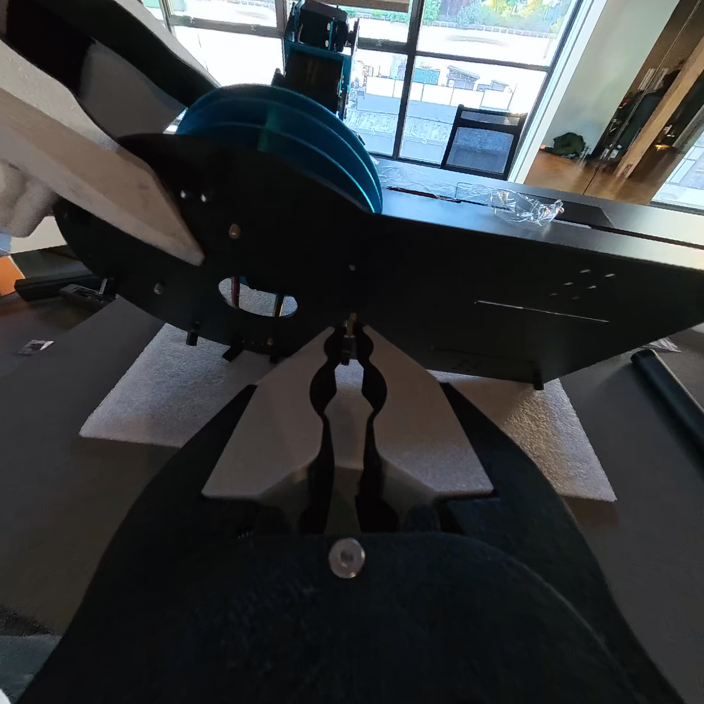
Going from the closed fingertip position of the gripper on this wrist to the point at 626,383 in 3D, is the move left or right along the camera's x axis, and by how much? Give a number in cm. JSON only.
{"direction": "right", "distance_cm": 22.2}

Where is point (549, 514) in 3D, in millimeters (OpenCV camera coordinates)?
(40, 33, 60)

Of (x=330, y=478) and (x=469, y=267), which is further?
(x=330, y=478)

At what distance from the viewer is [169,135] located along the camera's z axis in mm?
80

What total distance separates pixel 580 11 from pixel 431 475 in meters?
3.647

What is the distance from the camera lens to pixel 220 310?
16.7cm

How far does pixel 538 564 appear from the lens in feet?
0.173

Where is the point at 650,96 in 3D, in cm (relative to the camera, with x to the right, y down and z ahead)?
(254.2, -217.7, 251.4)

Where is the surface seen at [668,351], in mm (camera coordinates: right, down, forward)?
(289, -1, 269)

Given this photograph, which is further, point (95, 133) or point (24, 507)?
point (24, 507)

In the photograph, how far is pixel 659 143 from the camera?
2.524m

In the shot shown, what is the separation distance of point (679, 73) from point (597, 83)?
0.628 metres

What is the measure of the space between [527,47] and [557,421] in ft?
11.914

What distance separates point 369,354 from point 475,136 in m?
2.517

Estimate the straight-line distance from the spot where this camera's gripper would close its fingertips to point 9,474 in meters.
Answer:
0.195

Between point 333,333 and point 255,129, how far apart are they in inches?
3.43

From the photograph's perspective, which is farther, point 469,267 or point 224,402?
point 224,402

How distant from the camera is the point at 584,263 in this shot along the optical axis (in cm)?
10.9

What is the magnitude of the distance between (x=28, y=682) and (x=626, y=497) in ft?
0.952

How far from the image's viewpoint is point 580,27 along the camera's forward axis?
203.8cm

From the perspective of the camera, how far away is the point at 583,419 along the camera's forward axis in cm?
20.9

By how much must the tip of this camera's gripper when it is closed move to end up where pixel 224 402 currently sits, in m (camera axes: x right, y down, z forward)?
(-0.082, 0.046, 0.040)

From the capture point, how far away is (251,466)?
0.070 meters

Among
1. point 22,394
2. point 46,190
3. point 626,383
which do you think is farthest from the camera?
point 626,383

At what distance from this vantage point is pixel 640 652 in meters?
0.043

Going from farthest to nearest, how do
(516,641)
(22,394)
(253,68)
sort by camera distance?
(253,68) > (22,394) > (516,641)

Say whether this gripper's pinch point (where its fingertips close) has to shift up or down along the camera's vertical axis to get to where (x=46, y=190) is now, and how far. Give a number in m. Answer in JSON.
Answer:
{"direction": "up", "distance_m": 0.034}
